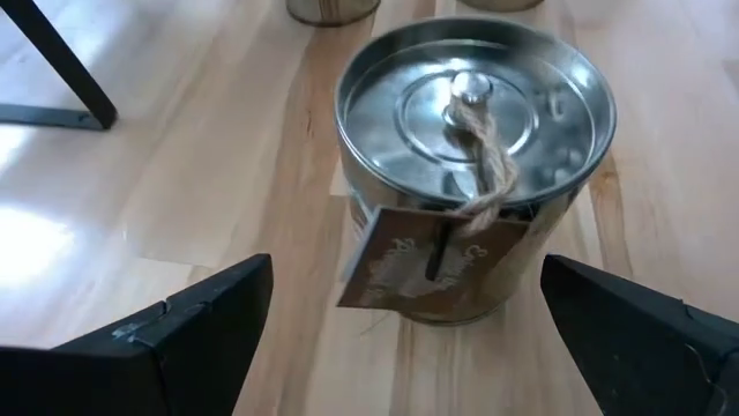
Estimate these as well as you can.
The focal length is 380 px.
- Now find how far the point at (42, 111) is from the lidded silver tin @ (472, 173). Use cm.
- 28.8 cm or so.
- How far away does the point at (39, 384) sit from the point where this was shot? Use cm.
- It's about 4.0 cm away.
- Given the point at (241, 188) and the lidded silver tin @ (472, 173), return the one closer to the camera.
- the lidded silver tin @ (472, 173)
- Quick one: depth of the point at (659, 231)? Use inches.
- Around 6.9 in.
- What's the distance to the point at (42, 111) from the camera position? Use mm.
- The camera is 242 mm from the point at (42, 111).
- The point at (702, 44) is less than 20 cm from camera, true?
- No
